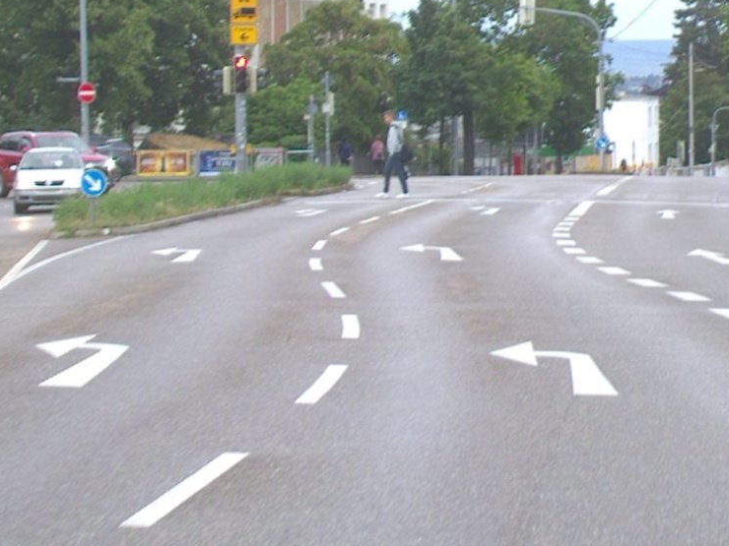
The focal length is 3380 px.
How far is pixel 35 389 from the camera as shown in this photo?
19984mm

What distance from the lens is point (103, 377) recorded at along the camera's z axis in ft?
68.5

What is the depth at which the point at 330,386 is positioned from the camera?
20.3 meters

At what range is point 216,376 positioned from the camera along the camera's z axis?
69.5ft

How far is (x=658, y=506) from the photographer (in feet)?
47.6

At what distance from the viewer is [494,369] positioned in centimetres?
2215

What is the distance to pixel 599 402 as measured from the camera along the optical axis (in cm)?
1949
